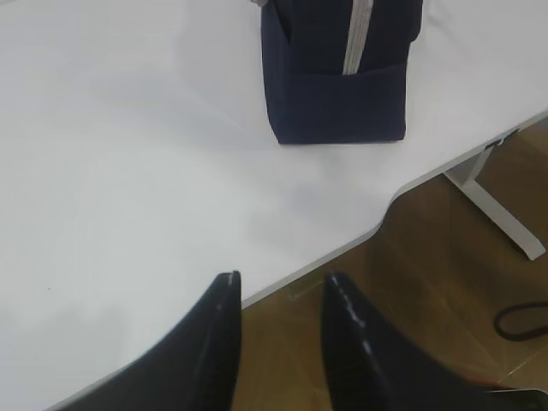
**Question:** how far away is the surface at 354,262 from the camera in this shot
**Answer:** 1.3 metres.

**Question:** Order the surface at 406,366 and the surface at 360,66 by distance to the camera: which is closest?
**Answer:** The surface at 406,366.

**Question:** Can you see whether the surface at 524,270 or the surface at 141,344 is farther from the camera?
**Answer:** The surface at 524,270.

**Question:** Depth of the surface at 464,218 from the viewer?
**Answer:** 1.4 metres.

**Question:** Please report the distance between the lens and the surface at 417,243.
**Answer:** 1.3 metres.

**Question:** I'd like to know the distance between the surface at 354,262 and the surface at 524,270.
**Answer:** 0.5 metres.

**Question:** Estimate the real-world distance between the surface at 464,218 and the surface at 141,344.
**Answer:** 1.3 metres.

